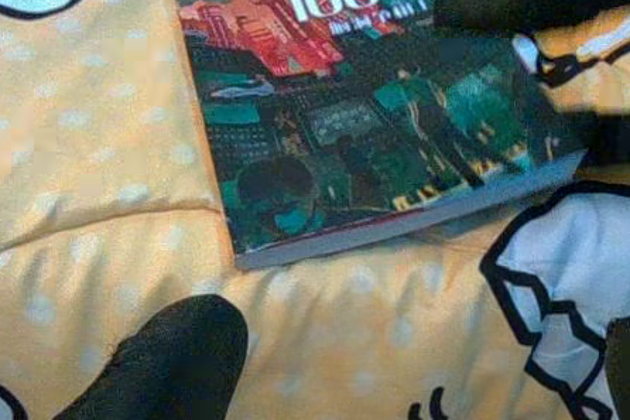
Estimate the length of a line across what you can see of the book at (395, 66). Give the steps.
Actual span ≈ 14.5 cm
Edges: (202, 111), (509, 41)
Span in the image = √((509 − 202)² + (111 − 41)²) = 315 px
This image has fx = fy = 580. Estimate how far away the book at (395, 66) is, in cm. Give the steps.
Distance = focal length × actual span ÷ span in the image = 580 × 14.5 ÷ 315 = 26.7 cm
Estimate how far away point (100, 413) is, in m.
0.065
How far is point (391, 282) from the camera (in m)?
0.227
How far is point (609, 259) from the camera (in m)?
0.242
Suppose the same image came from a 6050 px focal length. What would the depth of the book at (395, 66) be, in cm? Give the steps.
Distance = focal length × actual span ÷ span in the image = 6050 × 14.5 ÷ 315 = 278.5 cm
